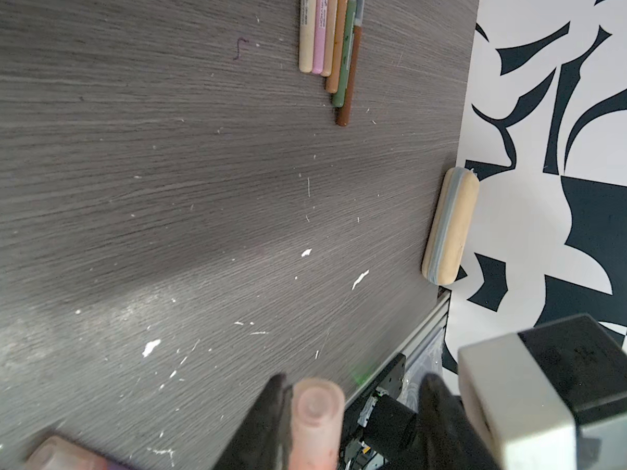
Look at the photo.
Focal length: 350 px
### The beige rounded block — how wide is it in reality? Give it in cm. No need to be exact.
6 cm

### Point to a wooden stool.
I can't find the wooden stool in this picture.

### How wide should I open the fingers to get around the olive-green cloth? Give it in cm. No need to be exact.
I don't see any olive-green cloth in this image.

